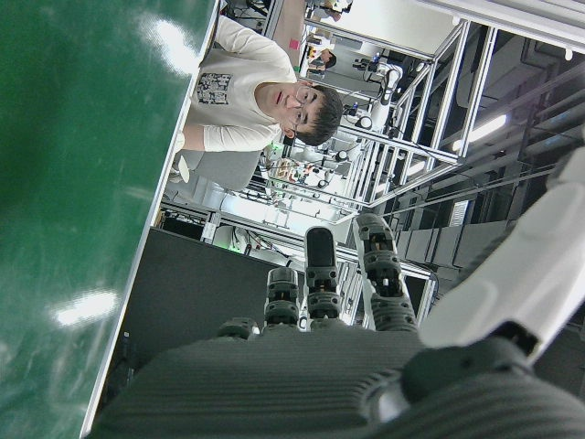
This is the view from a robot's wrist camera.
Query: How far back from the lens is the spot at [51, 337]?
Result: 7.6 inches
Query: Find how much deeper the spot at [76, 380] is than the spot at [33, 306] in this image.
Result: 2.3 inches
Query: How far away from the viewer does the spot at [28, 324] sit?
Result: 6.8 inches
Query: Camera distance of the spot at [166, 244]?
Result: 23.9 inches
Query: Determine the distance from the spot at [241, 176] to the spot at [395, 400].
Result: 75.0 inches
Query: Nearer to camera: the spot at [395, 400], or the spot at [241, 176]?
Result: the spot at [395, 400]
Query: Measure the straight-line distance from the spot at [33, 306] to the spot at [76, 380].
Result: 3.2 inches
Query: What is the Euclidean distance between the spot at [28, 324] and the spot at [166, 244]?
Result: 17.3 inches
